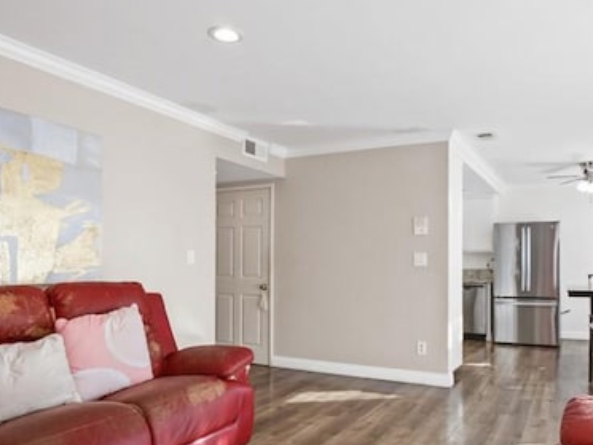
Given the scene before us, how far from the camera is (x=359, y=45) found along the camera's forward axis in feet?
8.96

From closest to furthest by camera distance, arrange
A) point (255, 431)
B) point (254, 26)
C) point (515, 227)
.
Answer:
point (254, 26) → point (255, 431) → point (515, 227)

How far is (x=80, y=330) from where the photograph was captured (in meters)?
2.58

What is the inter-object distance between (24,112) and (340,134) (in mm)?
2487

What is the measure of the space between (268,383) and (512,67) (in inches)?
133

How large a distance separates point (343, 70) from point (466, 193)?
4.48m

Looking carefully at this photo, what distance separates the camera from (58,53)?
3.14 meters

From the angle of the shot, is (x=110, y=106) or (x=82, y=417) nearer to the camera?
(x=82, y=417)

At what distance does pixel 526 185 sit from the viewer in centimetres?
688

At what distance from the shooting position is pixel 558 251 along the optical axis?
6069 mm

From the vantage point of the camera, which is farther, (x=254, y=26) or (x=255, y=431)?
(x=255, y=431)

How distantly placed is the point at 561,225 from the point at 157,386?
6279 millimetres

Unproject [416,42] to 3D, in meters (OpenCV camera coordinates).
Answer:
(0.69, -1.01, 2.64)

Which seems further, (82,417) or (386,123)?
(386,123)

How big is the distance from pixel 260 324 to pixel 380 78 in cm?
313

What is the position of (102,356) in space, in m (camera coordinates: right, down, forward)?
(-0.98, 0.70, 2.56)

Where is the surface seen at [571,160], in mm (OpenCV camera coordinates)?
(3274, -748, 5174)

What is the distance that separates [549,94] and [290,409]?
3.06 metres

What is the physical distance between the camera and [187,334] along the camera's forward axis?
3996 mm

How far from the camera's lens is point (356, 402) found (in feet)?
12.1

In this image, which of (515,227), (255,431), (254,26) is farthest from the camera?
(515,227)

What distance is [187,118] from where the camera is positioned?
4.10 m

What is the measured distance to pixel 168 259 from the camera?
3873 millimetres
